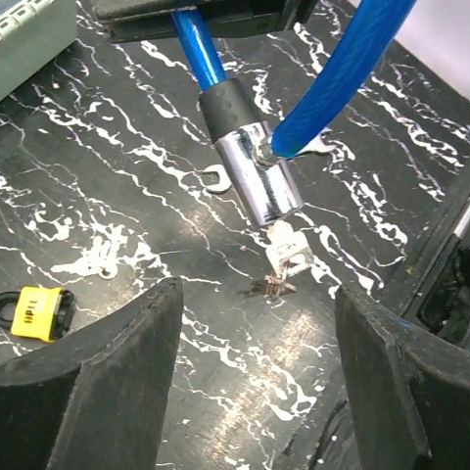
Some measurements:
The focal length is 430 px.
- lateral correction for the padlock: Left.
- the blue hose at 361,44 from gripper fingertips: 84 millimeters.
- forward end effector travel left to the padlock: 115 millimeters.
